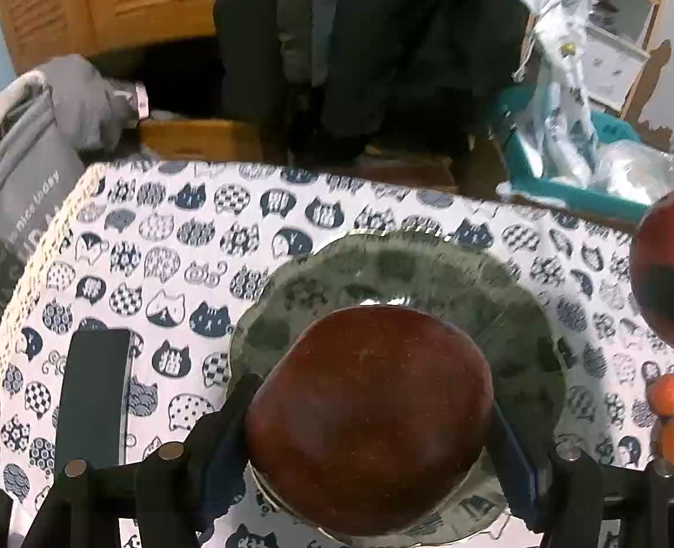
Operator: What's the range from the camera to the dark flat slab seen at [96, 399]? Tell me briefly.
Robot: Looks like 9.7 inches.
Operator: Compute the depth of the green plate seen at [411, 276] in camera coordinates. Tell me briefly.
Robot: The green plate seen at [411, 276] sits about 12.9 inches away.
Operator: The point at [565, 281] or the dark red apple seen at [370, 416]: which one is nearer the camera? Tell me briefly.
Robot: Should be the dark red apple seen at [370, 416].
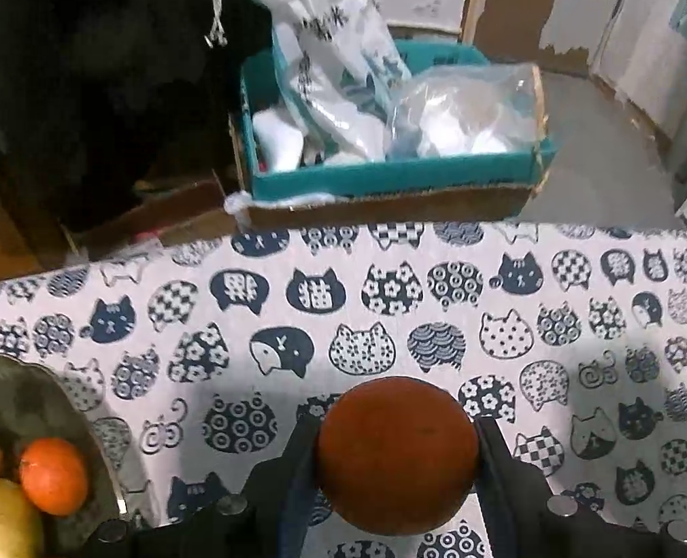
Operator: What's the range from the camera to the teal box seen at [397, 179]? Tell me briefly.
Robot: Looks like 16.2 inches.
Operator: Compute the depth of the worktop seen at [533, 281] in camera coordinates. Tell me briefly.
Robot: The worktop seen at [533, 281] sits about 11.6 inches away.
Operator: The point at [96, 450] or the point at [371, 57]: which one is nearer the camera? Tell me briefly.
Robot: Should be the point at [96, 450].
